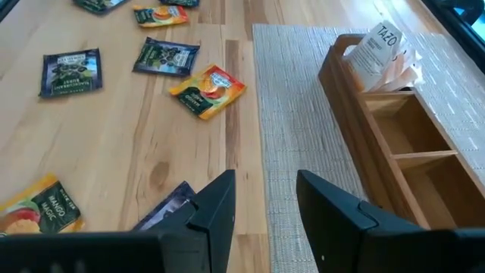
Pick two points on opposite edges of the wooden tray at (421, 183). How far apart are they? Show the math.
True span ≈ 9.7 cm
Edge pixels: (357, 169), (433, 115)
Span in pixels = √((433 - 357)² + (169 - 115)²) = 93 px
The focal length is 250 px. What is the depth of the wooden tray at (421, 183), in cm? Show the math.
Distance = focal length × true span / span in pixels = 250 × 9.7 / 93 = 26.1 cm
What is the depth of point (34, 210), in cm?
20.8
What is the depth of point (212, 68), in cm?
32.7
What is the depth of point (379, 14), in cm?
45.6
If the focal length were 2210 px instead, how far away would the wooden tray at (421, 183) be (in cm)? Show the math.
Distance = focal length × true span / span in pixels = 2210 × 9.7 / 93 = 230.5 cm
